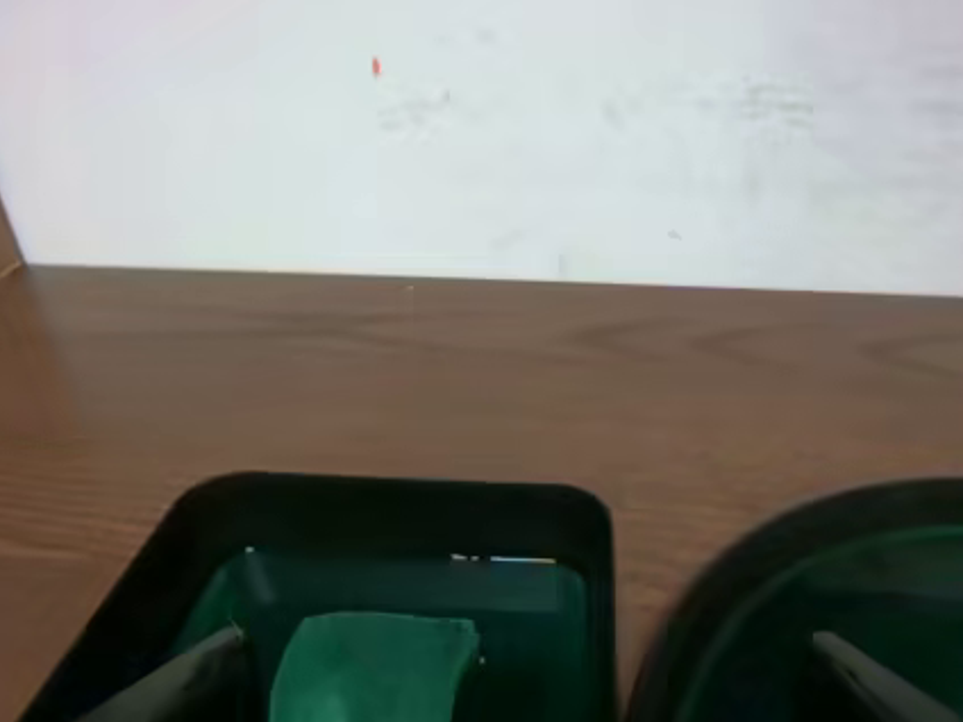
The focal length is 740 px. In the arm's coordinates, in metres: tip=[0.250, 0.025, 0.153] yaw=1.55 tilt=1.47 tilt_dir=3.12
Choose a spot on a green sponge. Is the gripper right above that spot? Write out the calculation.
Green sponge: at (373, 666)
Going straight down, the gripper lands: below the image
Gap right in the image ≈ -0.053 m
Gap up in the image ≈ 0.105 m
Image right, in the arm's axes = (cos(yaw), sin(yaw)) = (cos(1.55), sin(1.55)) = (0.021, 1.000)
Image up, in the arm's axes = (-sin(yaw), cos(yaw)) = (-1.000, 0.021)
Move = gap right × image right + gap up × image up = -0.053 × (0.021, 1.000) + 0.105 × (-1.000, 0.021) = (-0.106, -0.051) m
Goal = tip + move = (0.250, 0.025) + (-0.106, -0.051) = (0.144, -0.026) m
Distance to move = √((-0.106)² + (-0.051)²) = 0.118 m
Lined up (within 0.02 m)? 0.118 ≥ 0.02, so no
